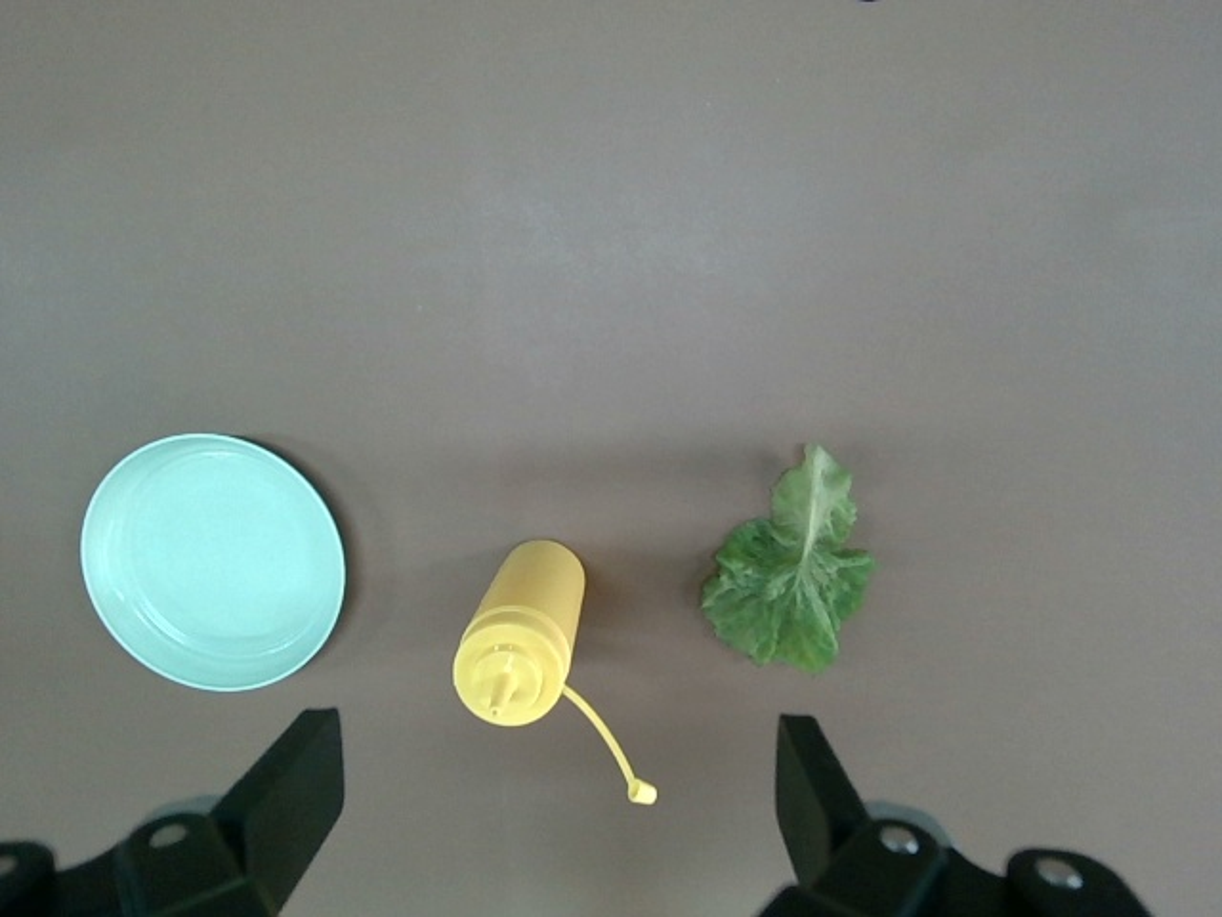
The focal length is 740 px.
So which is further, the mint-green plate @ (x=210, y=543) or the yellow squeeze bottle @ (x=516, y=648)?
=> the mint-green plate
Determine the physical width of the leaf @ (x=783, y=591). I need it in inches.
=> approximately 4.2 inches
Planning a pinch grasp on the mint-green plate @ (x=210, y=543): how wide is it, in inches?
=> approximately 7.8 inches
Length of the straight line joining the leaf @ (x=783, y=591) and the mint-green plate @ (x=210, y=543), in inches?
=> approximately 17.1 inches
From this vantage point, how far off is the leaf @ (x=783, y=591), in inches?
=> approximately 21.4 inches
